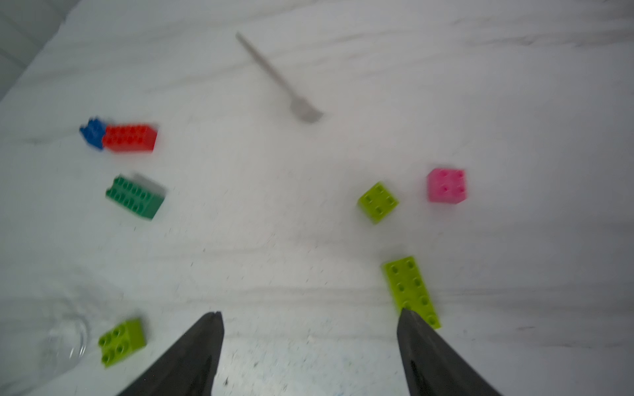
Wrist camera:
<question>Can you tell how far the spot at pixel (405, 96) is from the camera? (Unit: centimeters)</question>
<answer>30.3</answer>
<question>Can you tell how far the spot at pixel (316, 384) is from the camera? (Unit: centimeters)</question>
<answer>22.0</answer>
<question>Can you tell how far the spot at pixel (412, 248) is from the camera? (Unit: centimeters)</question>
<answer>24.7</answer>
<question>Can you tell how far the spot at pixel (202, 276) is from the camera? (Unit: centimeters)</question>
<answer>26.3</answer>
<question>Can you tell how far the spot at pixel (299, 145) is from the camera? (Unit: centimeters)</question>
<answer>29.9</answer>
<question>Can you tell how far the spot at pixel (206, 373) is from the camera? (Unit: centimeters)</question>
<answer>8.4</answer>
